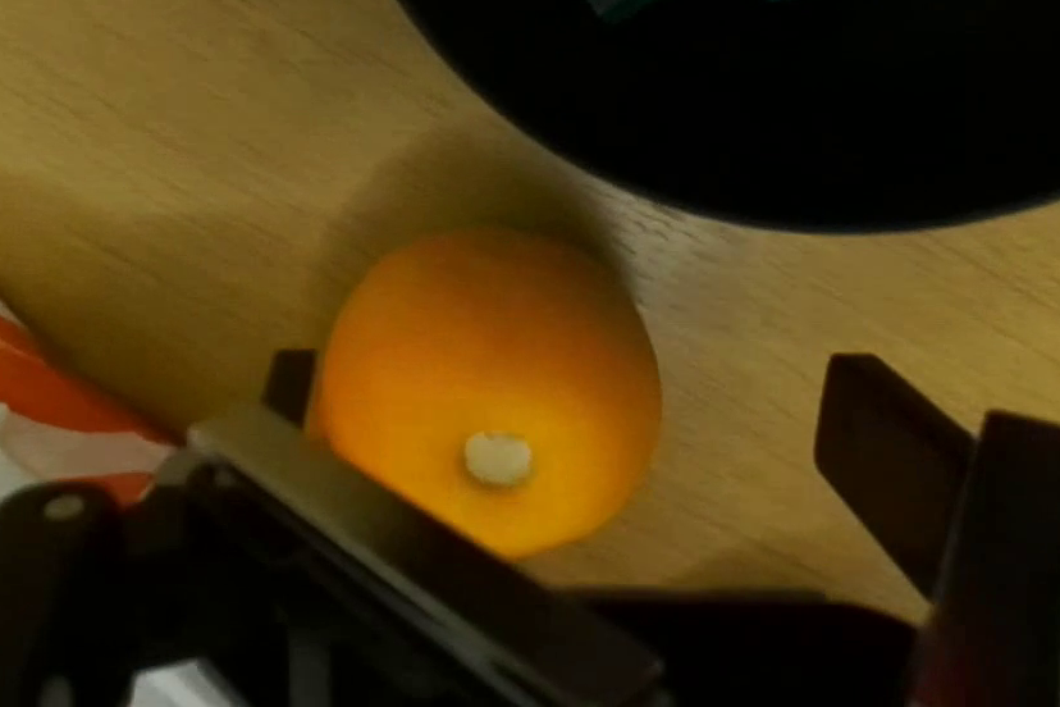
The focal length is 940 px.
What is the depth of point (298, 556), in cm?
9.3
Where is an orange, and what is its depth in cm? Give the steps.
Pixel: (485, 404)
Edges: (355, 290), (645, 468)
Span in the image = √((645 - 355)² + (468 - 290)²) = 340 px
True span ≈ 6.9 cm
Depth = focal length × true span / span in the image = 940 × 6.9 / 340 = 19.1 cm
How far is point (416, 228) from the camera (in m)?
0.235
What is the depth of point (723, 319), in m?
0.233
